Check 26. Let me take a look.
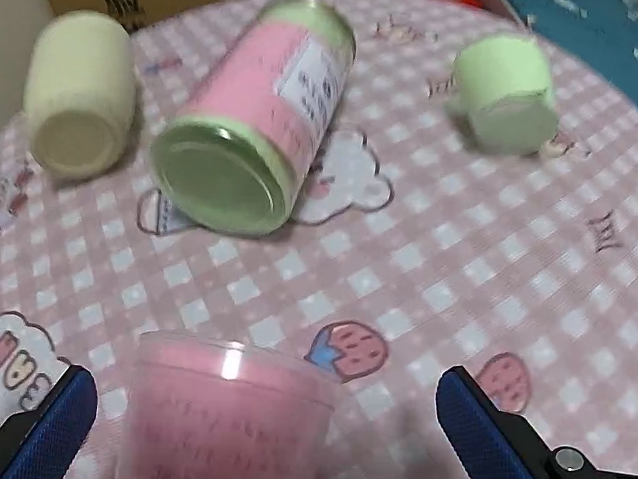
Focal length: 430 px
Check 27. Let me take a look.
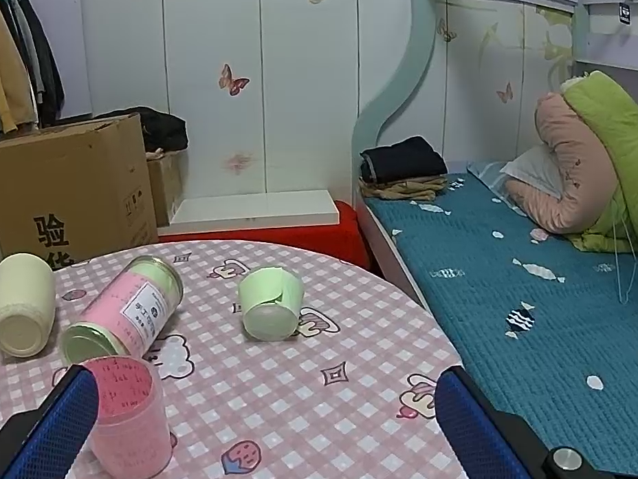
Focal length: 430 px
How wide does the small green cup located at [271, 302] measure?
Roughly 5.7 centimetres

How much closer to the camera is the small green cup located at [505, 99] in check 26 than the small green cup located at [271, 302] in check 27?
18.9 centimetres

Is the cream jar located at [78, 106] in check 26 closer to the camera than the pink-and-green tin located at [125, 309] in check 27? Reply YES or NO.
YES

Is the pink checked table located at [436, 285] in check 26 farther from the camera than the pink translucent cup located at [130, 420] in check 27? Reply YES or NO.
NO

